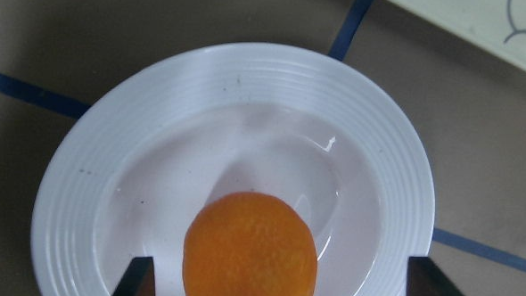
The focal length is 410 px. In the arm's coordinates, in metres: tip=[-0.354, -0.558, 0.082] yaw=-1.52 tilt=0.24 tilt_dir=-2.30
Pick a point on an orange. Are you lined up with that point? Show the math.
Orange: pixel (249, 249)
Going straight down, the gripper lands at: (256, 217)
Error right in the image ≈ -0.006 m
Error up in the image ≈ -0.011 m
Image right, in the arm's axes = (cos(yaw), sin(yaw)) = (cos(-1.52), sin(-1.52)) = (0.051, -0.999)
Image up, in the arm's axes = (-sin(yaw), cos(yaw)) = (0.999, 0.051)
Move = error right * image right + error up * image up = -0.006 * (0.051, -0.999) + (-0.011) * (0.999, 0.051) = (-0.011, 0.005) m
Goal = tip + move = (-0.354, -0.558) + (-0.011, 0.005) = (-0.365, -0.553) m
Length of the move = sqrt((-0.011)^2 + 0.005^2) = 0.012 m
Lined up (within 0.02 m)? 0.012 < 0.02, so yes
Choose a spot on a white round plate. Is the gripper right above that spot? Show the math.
White round plate: pixel (283, 121)
Going straight down, the gripper lands at: (256, 217)
Error right in the image ≈ 0.021 m
Error up in the image ≈ 0.038 m
Image right, in the arm's axes = (cos(yaw), sin(yaw)) = (cos(-1.52), sin(-1.52)) = (0.051, -0.999)
Image up, in the arm's axes = (-sin(yaw), cos(yaw)) = (0.999, 0.051)
Move = error right * image right + error up * image up = 0.021 * (0.051, -0.999) + 0.038 * (0.999, 0.051) = (0.039, -0.019) m
Goal = tip + move = (-0.354, -0.558) + (0.039, -0.019) = (-0.315, -0.577) m
Length of the move = sqrt(0.039^2 + (-0.019)^2) = 0.043 m
Lined up (within 0.02 m)? 0.043 >= 0.02, so no
